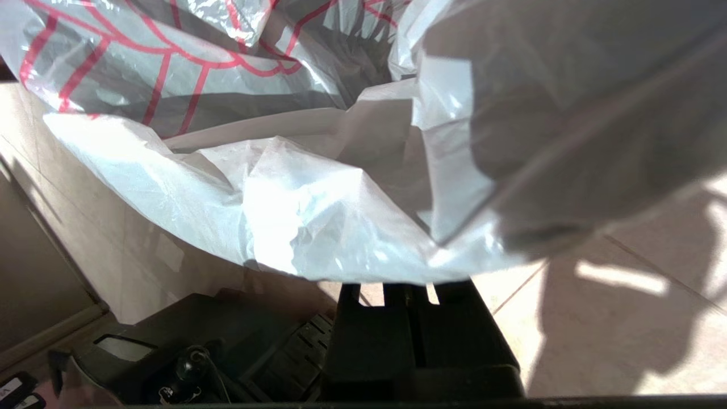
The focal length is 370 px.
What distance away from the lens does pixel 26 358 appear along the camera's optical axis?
2.683 feet

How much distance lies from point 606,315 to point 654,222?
0.321 feet

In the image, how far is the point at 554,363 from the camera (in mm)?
375

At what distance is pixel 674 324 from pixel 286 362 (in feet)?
1.262

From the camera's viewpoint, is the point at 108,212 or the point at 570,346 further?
the point at 108,212

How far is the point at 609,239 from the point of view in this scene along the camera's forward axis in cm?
30.9

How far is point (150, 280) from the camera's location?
0.768 meters

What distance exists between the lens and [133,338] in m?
0.428

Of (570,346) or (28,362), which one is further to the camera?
(28,362)

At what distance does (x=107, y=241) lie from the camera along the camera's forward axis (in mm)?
799

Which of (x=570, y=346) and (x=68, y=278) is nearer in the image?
(x=570, y=346)

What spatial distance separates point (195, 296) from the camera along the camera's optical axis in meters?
0.604

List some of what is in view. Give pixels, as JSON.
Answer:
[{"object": "bag", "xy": [295, 211]}]

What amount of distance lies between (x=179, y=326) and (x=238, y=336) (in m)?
0.074

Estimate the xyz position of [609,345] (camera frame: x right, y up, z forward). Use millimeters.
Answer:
(231, -131, 339)

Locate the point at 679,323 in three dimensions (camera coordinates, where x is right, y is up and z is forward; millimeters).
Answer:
(266, -99, 304)

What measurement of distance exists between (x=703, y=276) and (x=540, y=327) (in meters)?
0.140

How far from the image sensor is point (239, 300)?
61.4 cm
